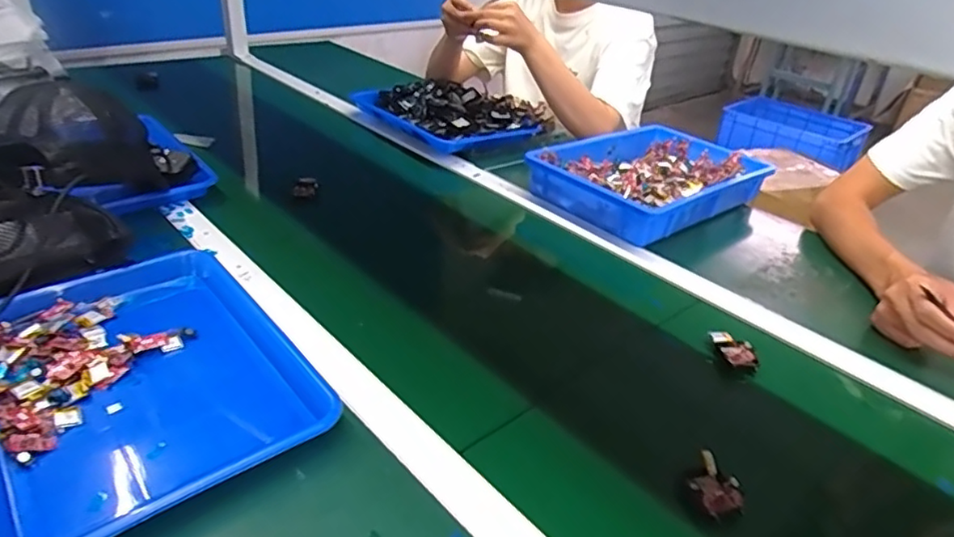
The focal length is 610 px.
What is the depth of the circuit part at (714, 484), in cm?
49.8
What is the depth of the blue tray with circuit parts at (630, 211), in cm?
96.5
